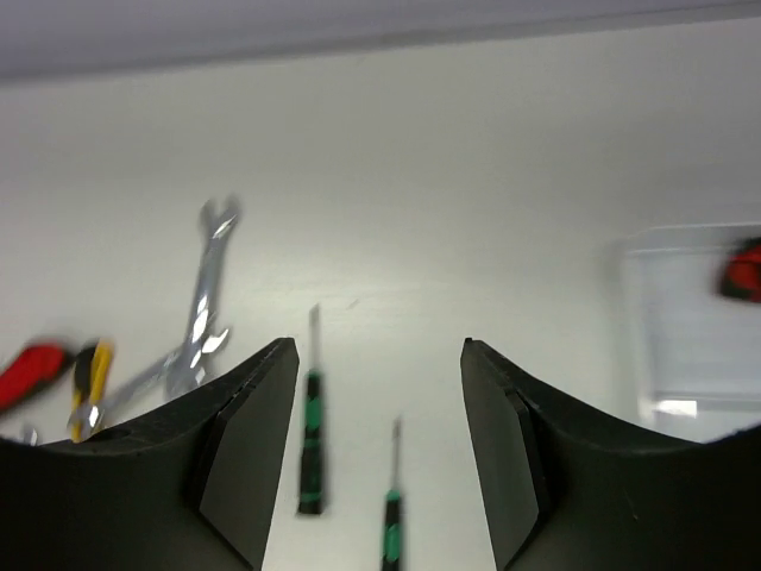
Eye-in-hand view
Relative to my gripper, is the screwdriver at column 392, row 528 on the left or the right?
Right.
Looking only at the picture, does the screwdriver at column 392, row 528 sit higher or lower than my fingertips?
Lower.
